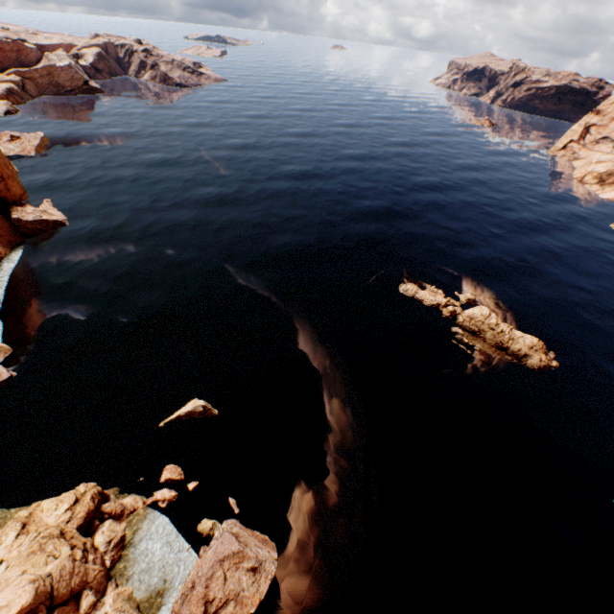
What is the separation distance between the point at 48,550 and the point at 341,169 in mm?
69671

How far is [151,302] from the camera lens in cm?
3341

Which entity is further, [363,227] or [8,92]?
[8,92]

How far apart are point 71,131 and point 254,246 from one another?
6173 centimetres

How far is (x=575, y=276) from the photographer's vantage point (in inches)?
1741

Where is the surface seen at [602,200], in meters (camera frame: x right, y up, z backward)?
(64.26, 23.30, -66.88)

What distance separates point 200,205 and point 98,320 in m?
26.3

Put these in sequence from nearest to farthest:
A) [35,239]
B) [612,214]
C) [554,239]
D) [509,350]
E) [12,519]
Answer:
[12,519]
[509,350]
[35,239]
[554,239]
[612,214]

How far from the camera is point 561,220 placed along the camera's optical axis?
189ft

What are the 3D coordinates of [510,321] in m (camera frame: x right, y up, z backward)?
(23.99, -1.75, -36.12)

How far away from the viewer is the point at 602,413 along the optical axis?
28.2 meters

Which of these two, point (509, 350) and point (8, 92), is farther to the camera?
point (8, 92)

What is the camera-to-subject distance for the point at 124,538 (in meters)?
18.5

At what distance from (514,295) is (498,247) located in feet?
39.5

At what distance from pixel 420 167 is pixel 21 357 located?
78.2 metres

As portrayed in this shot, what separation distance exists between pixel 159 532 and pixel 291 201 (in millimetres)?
47866

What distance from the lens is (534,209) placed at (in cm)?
6009

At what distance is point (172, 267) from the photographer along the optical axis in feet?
125

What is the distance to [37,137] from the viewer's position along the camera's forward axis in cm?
6116

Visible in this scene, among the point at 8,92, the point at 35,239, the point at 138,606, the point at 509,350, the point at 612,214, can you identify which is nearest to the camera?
the point at 138,606

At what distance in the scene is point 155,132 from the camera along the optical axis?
7400 cm

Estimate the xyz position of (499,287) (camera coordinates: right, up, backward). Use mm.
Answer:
(25572, 2615, -40812)

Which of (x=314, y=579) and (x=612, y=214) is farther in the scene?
(x=612, y=214)
